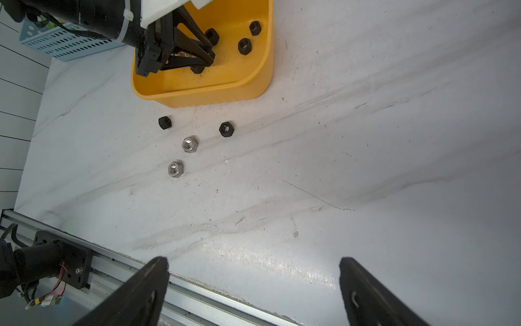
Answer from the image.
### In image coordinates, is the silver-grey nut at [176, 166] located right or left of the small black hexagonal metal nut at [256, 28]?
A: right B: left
B: left

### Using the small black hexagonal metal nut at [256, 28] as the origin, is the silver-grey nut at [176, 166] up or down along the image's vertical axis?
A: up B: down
B: down

